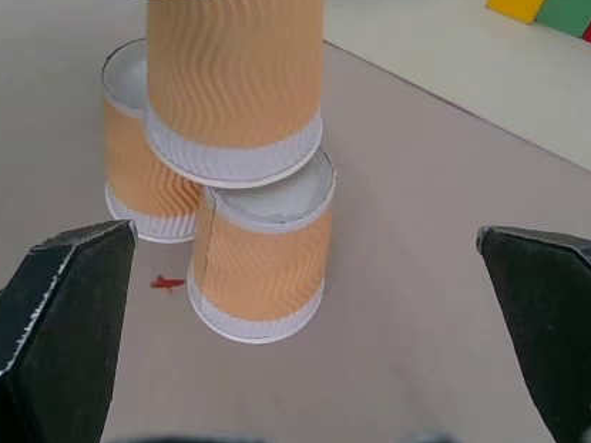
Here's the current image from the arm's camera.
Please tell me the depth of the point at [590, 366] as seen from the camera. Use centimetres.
It's roughly 7.4 cm from the lens.

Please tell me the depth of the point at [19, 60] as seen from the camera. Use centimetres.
It's roughly 35.5 cm from the lens.

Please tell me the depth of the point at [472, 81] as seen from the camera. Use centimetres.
It's roughly 40.8 cm from the lens.

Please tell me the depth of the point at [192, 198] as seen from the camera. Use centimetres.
It's roughly 27.5 cm from the lens.

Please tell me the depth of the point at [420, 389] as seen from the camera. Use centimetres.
It's roughly 26.8 cm from the lens.

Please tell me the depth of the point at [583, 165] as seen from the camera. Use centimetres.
It's roughly 37.4 cm from the lens.

